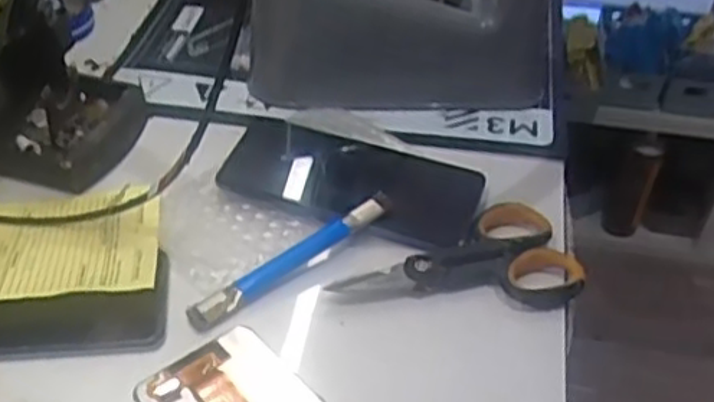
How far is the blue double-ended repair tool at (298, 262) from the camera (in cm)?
46.1
